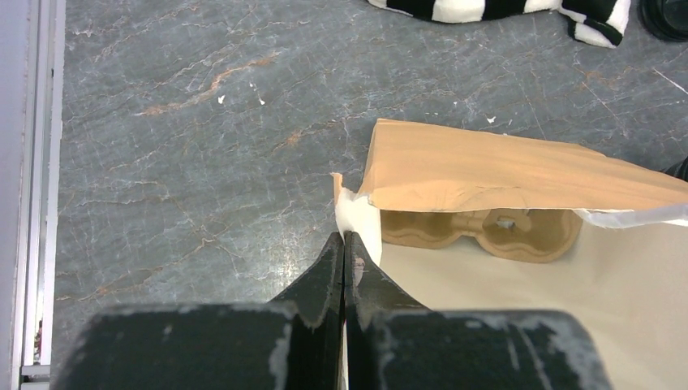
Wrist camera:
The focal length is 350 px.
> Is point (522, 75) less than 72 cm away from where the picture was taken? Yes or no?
Yes.
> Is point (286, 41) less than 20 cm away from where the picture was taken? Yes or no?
No.
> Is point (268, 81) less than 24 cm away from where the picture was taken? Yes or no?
No.
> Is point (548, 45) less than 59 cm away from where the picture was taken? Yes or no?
Yes.
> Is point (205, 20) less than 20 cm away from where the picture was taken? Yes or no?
No.
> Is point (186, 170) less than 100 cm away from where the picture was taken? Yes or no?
Yes.
